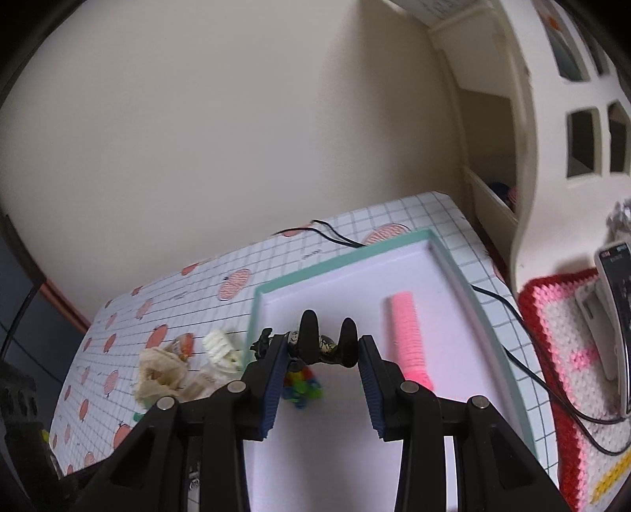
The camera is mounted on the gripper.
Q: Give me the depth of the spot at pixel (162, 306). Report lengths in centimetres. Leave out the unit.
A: 45.6
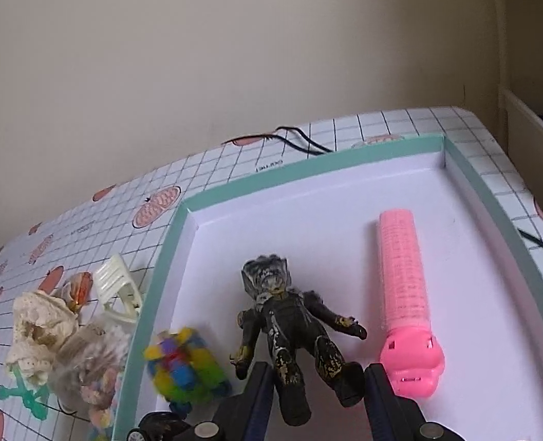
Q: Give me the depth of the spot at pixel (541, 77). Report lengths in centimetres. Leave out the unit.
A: 28.9
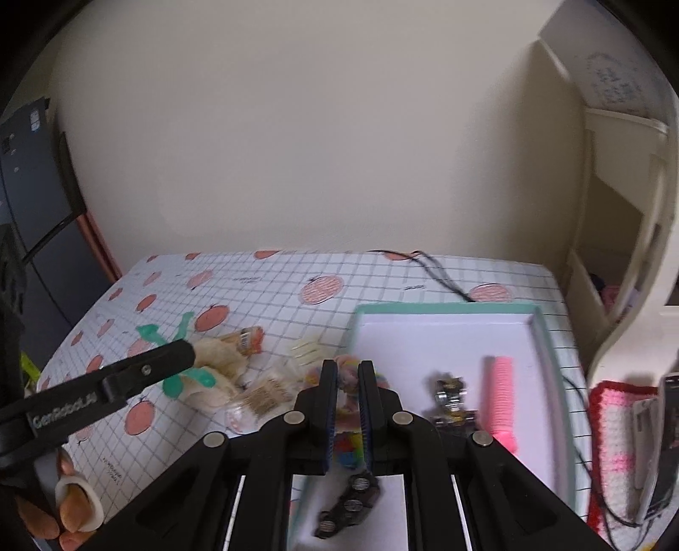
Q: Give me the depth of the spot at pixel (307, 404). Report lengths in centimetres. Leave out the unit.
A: 9.0
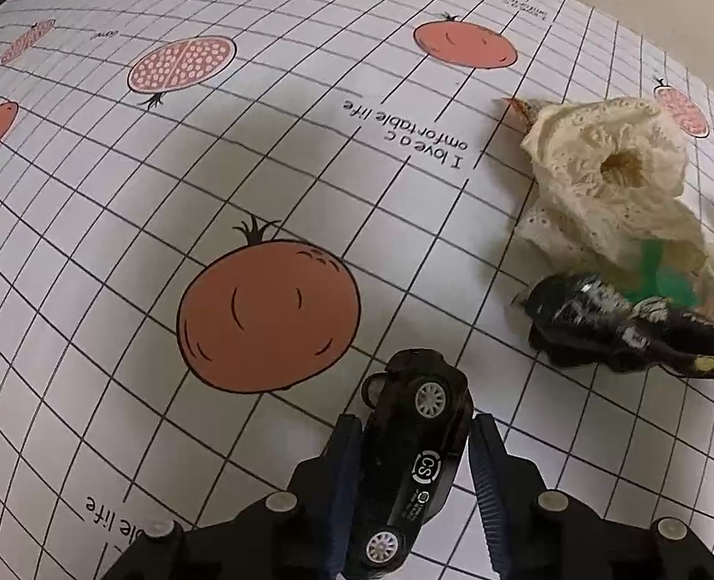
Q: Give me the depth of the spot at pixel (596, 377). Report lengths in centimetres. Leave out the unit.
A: 14.6
